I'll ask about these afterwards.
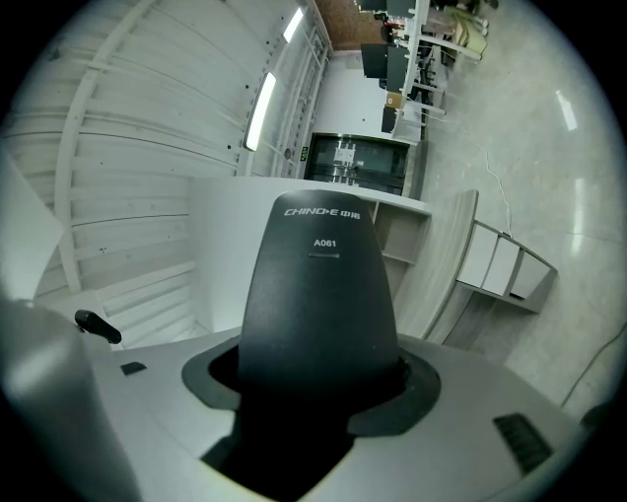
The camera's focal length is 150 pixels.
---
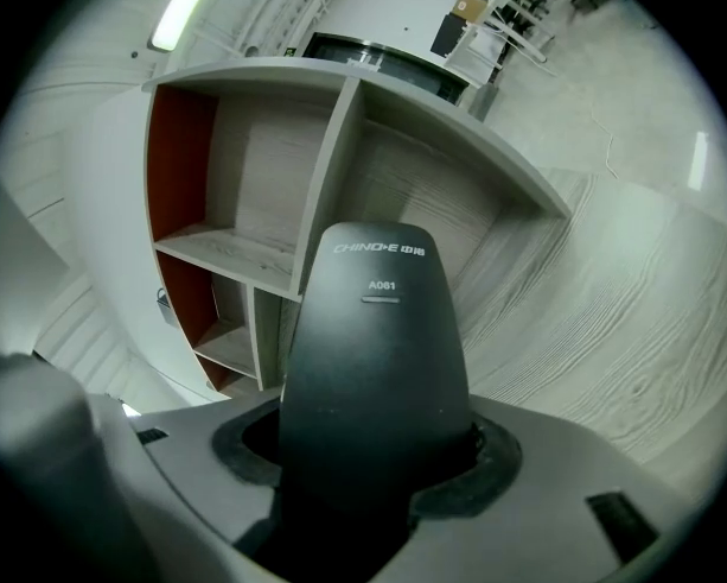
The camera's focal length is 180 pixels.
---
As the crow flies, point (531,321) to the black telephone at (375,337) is 20.9 centimetres.
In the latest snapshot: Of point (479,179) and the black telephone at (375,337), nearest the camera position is the black telephone at (375,337).
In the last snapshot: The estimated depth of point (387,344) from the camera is 8.6 centimetres.
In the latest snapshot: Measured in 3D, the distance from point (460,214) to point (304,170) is 27.3 centimetres.
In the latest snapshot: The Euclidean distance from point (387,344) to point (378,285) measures 3.4 centimetres.
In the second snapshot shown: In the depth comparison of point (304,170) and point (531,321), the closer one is point (531,321).
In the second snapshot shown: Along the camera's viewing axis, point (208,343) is 38.8 centimetres out.
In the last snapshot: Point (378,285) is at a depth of 10.1 centimetres.
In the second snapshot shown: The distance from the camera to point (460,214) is 27.7 centimetres.
